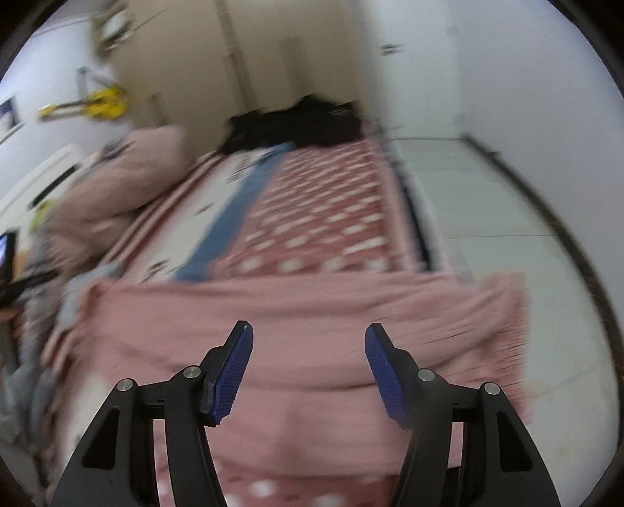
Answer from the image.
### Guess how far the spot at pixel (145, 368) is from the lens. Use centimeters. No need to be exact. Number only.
25

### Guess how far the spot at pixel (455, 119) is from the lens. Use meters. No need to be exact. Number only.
1.76

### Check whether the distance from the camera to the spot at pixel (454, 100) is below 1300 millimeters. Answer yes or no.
No

